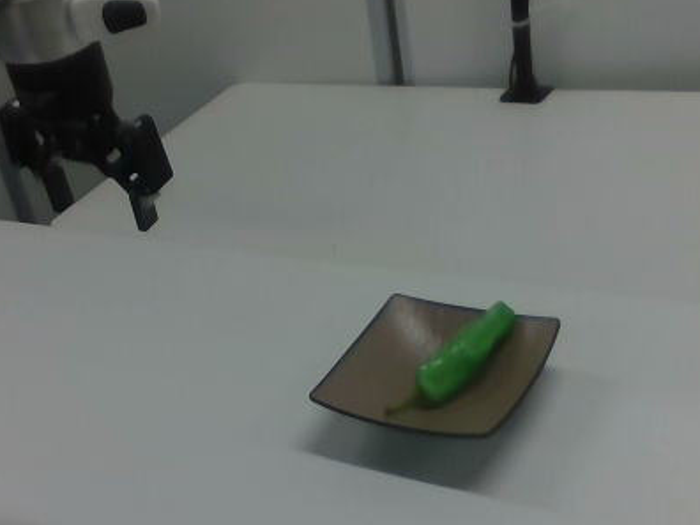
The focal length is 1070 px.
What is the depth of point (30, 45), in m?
0.785
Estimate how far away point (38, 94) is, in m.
0.821
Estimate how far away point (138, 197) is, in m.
0.890
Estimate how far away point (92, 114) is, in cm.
84.0
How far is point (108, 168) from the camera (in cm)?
86.9
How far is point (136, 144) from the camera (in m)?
0.842
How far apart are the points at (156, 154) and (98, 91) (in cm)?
6.8
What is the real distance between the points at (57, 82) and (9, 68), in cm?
4.3
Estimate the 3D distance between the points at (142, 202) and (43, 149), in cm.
9.3
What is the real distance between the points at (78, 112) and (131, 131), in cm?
4.3
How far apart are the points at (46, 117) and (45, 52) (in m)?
0.060
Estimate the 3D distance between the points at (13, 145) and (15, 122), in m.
0.025
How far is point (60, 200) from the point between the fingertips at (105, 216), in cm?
4.4
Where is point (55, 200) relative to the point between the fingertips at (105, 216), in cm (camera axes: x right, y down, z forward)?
-4.4, -1.4, 0.3
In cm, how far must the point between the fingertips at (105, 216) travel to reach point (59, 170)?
5.7
